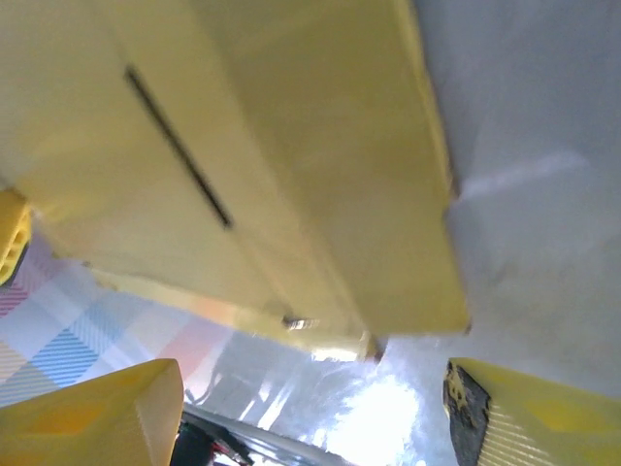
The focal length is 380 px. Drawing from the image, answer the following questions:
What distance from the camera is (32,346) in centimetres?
69.5

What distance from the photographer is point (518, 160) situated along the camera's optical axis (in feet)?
0.215

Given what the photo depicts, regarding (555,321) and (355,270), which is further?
(355,270)

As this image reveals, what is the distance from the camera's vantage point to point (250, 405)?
29.6 cm

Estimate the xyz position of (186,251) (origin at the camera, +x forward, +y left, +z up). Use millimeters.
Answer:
(163, 51, -7)

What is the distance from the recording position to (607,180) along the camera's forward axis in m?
0.060

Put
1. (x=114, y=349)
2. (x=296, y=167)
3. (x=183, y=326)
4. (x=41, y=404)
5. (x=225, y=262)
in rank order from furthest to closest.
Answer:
(x=114, y=349), (x=183, y=326), (x=225, y=262), (x=296, y=167), (x=41, y=404)

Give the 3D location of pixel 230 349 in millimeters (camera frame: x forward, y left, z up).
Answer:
(228, 45, -69)

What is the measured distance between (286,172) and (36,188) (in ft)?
0.667

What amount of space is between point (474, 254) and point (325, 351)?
0.081m

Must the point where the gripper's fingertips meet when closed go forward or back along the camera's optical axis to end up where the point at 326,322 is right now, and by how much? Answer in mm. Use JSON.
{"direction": "forward", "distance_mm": 40}

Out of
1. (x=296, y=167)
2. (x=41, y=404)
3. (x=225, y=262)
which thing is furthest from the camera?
(x=225, y=262)

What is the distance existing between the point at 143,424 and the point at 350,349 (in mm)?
78

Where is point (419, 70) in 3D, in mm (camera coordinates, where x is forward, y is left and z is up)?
(64, -19, 28)

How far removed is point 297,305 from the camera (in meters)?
0.138

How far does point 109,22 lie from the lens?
9.8 cm

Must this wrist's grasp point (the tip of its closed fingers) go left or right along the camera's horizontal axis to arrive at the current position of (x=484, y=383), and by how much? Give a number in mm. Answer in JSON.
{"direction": "right", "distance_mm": 34}

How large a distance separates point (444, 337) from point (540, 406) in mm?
39

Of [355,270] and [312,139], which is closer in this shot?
[312,139]

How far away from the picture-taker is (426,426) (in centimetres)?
15.4

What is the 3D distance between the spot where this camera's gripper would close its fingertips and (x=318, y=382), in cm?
10.1

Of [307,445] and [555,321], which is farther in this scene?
[307,445]

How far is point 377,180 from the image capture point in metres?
0.083

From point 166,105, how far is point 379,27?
6.7 centimetres

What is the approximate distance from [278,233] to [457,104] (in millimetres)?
65

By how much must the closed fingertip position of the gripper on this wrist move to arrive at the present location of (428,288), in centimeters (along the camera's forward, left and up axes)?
(0.4, -3.0, 2.1)

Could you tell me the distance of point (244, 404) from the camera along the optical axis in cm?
30.6
